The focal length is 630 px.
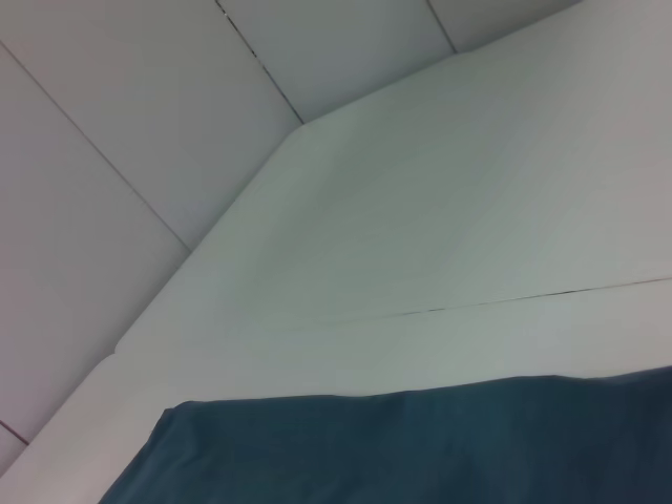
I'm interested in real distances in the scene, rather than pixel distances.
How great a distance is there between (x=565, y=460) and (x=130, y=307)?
774 mm

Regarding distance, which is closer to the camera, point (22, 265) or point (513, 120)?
point (513, 120)

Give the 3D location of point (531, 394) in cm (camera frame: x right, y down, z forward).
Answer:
(11.6, 8.5, 39.0)

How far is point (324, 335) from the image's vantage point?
0.592 meters

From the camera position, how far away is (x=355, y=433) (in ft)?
1.509

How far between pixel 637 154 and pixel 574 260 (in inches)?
4.79

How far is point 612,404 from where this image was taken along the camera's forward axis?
349 millimetres

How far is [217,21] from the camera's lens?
1116mm

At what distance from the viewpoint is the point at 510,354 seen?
1.402 ft

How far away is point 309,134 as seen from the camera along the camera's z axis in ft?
3.807

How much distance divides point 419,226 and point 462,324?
0.594 feet

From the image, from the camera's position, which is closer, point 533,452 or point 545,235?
point 533,452

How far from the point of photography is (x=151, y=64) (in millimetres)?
1029

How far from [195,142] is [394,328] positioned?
0.672m

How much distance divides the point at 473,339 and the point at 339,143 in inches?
24.04

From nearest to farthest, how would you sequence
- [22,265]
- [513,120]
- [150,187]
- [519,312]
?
1. [519,312]
2. [513,120]
3. [22,265]
4. [150,187]

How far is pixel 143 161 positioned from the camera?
1012 mm

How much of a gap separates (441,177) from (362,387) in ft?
0.953

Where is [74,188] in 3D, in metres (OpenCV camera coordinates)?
(-0.388, -0.096, 0.930)

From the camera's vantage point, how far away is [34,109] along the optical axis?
0.896 metres

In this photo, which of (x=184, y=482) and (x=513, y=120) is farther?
(x=513, y=120)

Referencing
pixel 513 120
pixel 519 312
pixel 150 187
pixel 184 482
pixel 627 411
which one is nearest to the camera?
pixel 627 411

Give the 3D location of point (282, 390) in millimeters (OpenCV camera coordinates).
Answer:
(-52, 120, 565)
